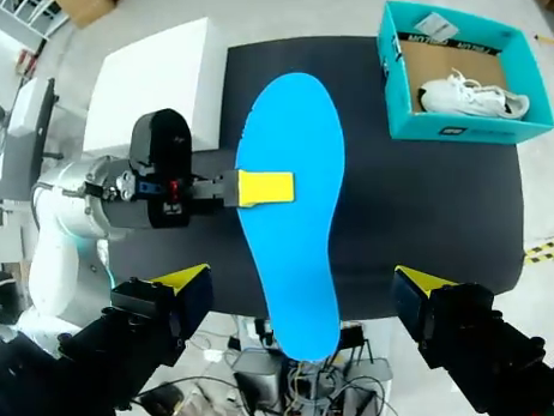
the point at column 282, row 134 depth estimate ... 20 centimeters
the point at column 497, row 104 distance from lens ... 35 centimeters
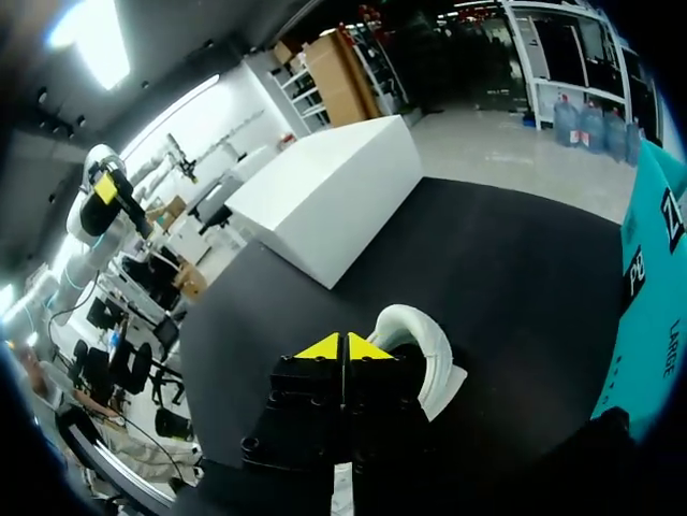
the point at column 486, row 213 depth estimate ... 30 centimeters
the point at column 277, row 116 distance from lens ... 394 centimeters
